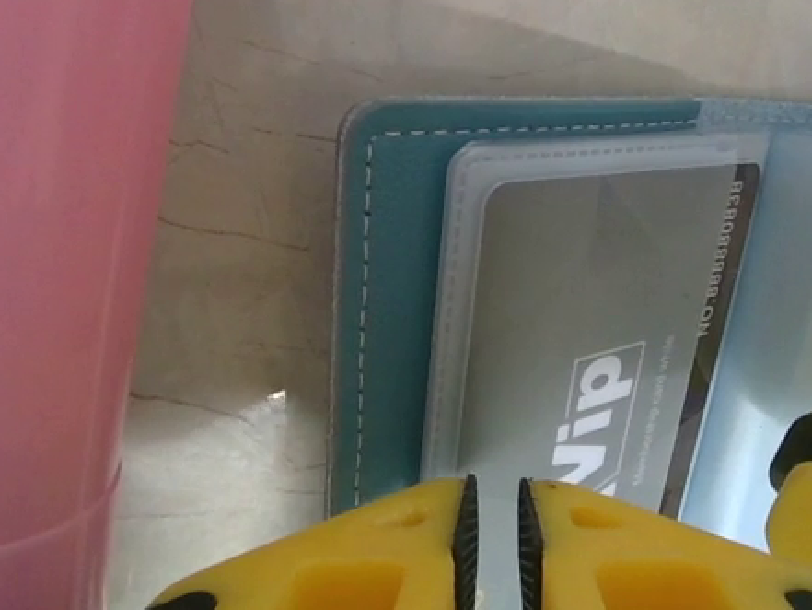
Would the hand remain short of the credit card at (597,299) following a 49 millimetres forward move along its axis? -> no
To center the credit card at (597,299) on the gripper's axis, what sideways and vertical motion is required in millimeters? Answer in a sentence. -> Lining the jaws up with the credit card at (597,299) requires a translation of 14 millimetres right and 20 millimetres up.
